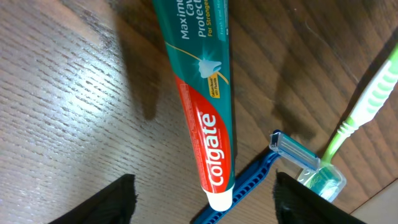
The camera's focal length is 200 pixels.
What's the distance from my viewpoint to the blue razor at (249,180) (centimetres)? Roughly is fine. Don't use digits.
Answer:
Fourteen centimetres.
From this vantage point, how far off is the toothbrush at (367,99) (centimetres)? Roughly is fine. Don't use digits.
Answer:
Twelve centimetres.
Compute the depth of the surface at (86,170) in camera coordinates. Give it in centimetres. Roughly is fine. Don't use digits.
Answer:
Twelve centimetres.
What's the camera depth reading for the surface at (357,196) (centimetres)? Roughly is fine. Don't use digits.
Answer:
Nineteen centimetres.
Tell me the distance between the camera and the surface at (358,98). Give it in centimetres. Roughly is fine. Don't use digits.
Answer:
Thirteen centimetres.
The surface at (20,154) — depth (centimetres)? Roughly is fine. Don't use digits.
Answer:
Eleven centimetres.
Can you tell how far the surface at (85,9) is from the camera (centimetres)? Roughly is fine. Don't use digits.
Answer:
Eight centimetres.
